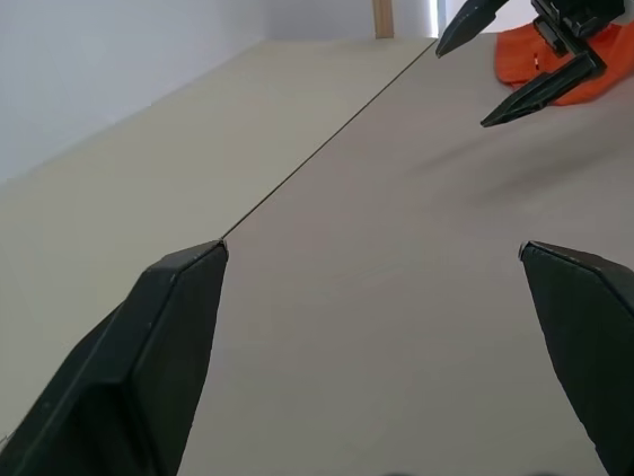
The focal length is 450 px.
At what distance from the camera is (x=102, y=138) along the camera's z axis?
67.7 centimetres

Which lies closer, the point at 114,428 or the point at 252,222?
the point at 114,428

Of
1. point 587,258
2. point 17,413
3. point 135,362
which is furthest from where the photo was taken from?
point 17,413

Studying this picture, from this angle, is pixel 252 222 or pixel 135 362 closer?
pixel 135 362

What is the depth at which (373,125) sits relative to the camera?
513 millimetres

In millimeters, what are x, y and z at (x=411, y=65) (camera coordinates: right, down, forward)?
(140, -256, 649)

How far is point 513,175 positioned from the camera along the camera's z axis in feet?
1.191

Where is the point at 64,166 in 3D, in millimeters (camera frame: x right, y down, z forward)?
(-350, -100, 621)

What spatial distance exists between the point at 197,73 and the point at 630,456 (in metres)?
0.841

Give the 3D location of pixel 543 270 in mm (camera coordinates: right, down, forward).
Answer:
(49, 7, 93)

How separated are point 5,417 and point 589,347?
33.0cm

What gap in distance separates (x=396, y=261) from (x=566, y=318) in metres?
0.226

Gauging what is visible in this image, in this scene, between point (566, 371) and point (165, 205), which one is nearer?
point (566, 371)

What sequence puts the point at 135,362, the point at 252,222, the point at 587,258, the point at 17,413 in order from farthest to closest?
the point at 252,222, the point at 17,413, the point at 587,258, the point at 135,362

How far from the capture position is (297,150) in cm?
49.8

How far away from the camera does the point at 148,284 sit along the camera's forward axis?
0.244ft

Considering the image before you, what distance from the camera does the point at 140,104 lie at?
71.6cm

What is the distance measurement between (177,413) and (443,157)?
0.385 metres

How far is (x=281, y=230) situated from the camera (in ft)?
1.240

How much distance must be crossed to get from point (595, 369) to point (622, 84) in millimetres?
514

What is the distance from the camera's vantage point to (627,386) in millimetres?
67

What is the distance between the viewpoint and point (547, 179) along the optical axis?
0.347 meters
